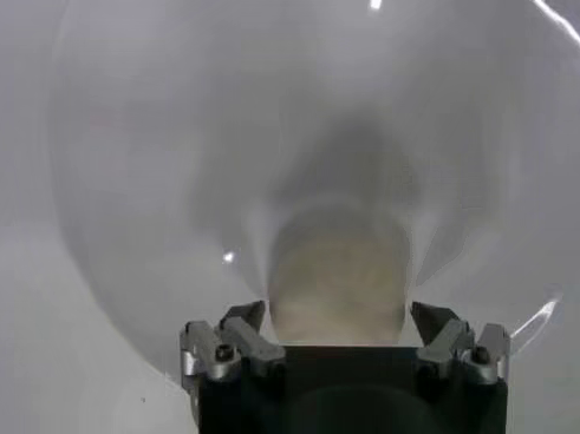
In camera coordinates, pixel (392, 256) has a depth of twenty-four centimetres.
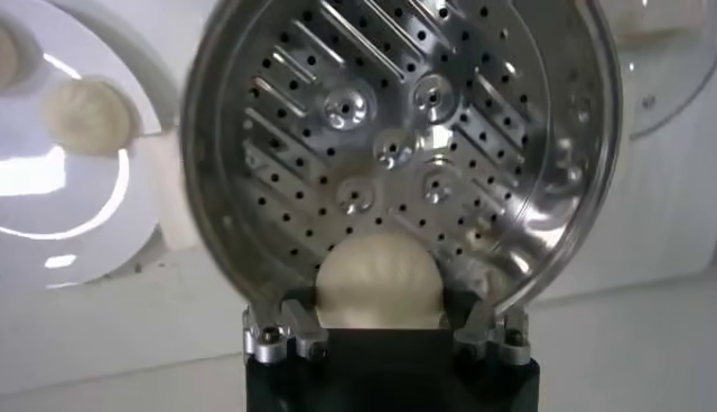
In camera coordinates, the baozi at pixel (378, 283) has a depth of twenty-three centimetres.
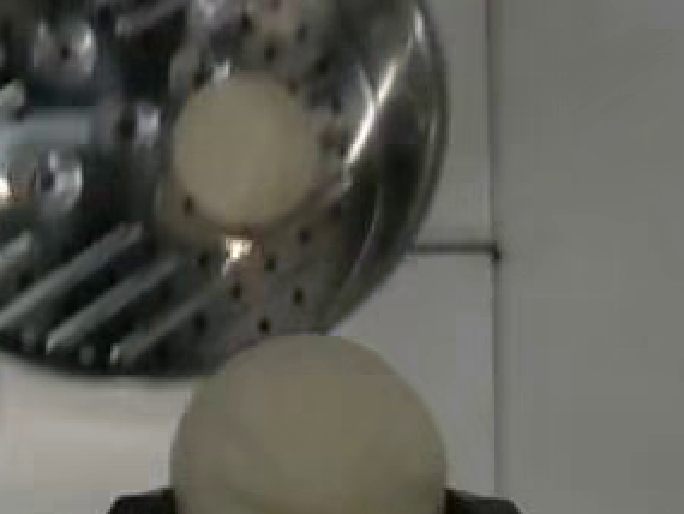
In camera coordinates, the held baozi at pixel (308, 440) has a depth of twenty-one centimetres.
